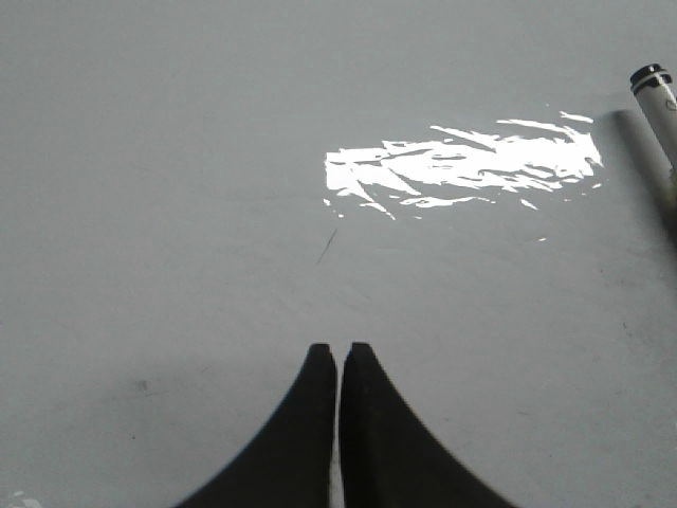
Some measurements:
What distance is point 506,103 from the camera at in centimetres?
Approximately 24.1 centimetres.
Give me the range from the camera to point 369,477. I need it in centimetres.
Approximately 6.8 centimetres.
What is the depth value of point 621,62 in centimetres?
Approximately 25.2 centimetres.
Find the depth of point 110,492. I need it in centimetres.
Approximately 17.2 centimetres.
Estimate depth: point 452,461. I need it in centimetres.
Approximately 7.1 centimetres.
